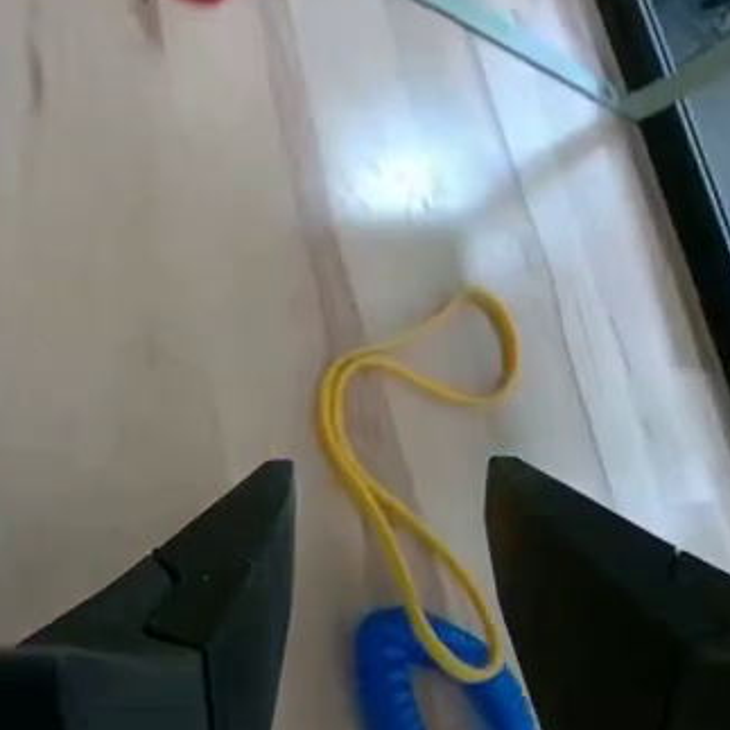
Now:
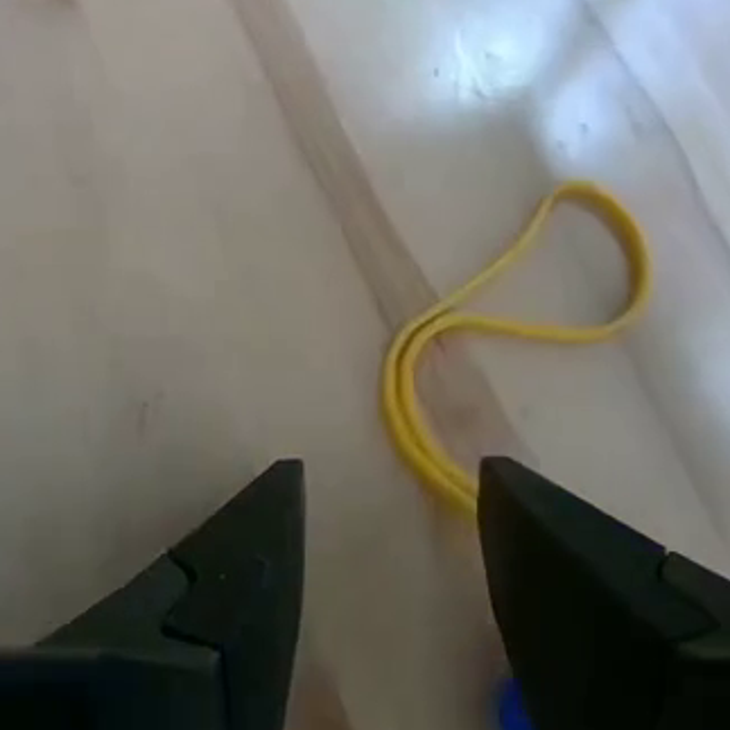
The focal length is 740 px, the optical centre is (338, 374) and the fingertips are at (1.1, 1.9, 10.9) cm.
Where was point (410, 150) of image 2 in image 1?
[371, 231]
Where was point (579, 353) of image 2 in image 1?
[457, 411]
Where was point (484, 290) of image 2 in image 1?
[402, 346]
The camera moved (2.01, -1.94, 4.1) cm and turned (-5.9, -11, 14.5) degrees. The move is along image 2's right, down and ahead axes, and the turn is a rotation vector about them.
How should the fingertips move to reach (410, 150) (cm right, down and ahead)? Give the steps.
Same point in image 1: (371, 231)
Lens distortion: small
Corrected for the turn = (371, 231) rotated by (5.9, 11, -14.5) degrees = (469, 124)
Disparity in x = 469 - 410 = 59 px
Pixels from centre = 469 - 338 = 131 px
Depth = (focal length · move right - pixels from centre · move ahead) / disparity = (740 · 2.01 - 131 · 4.1) / 59 = (1487.4 - 537.1) / 59 = 950.3 / 59 = 16.1 cm
Right of the camera = (x - centre x) · depth / focal length = (410 - 338) · 16.1 / 740 = 1.6 cm
Down from the camera = (y - centre y) · depth / focal length = (150 - 374) · 16.1 / 740 = -4.9 cm
Offset = (right, down, depth) - fingertips = (1.6, -4.9, 16.1) - (1.1, 1.9, 10.9) = (0.5, -6.8, 5.2) cm
Between the fingers? no
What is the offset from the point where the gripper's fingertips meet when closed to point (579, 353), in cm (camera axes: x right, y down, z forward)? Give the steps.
Same point in image 1: (457, 411)
Lens distortion: small
Corrected for the turn = (457, 411) rotated by (5.9, 11, -14.5) degrees = (604, 284)
Disparity in y = 284 - 353 = -69 px
Pixels from centre = 284 - 374 = -90 px
Depth = (focal length · move down - pixels from centre · move ahead) / disparity = (740 · (-1.94) - (-90) · 4.1) / (-69) = (-1435.6 - (-369)) / (-69) = -1066.6 / (-69) = 15.5 cm
Right of the camera = (x - centre x) · depth / focal length = (579 - 338) · 15.5 / 740 = 5.0 cm
Down from the camera = (y - centre y) · depth / focal length = (353 - 374) · 15.5 / 740 = -0.4 cm
Offset = (right, down, depth) - fingertips = (5.0, -0.4, 15.5) - (1.1, 1.9, 10.9) = (3.9, -2.3, 4.6) cm
Between the fingers? no
